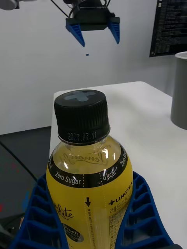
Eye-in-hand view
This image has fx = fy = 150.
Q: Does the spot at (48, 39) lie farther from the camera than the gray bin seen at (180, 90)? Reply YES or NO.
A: YES.
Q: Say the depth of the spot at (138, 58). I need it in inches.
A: 72.2 in.
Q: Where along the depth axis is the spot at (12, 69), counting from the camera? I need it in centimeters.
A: 156.0 cm.
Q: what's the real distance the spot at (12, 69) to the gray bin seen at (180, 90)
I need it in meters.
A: 1.604 m.
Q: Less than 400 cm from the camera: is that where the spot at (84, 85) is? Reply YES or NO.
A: YES.
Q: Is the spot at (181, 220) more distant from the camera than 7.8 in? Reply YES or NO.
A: YES.
